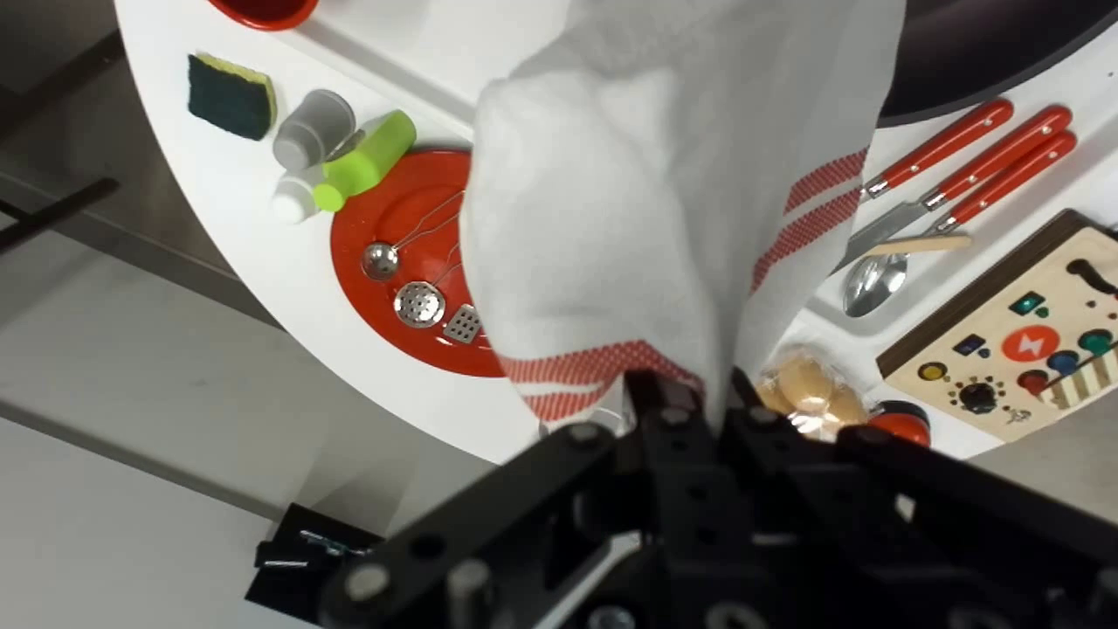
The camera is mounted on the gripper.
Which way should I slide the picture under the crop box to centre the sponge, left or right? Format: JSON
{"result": "right"}
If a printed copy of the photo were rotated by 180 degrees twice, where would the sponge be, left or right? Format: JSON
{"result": "left"}
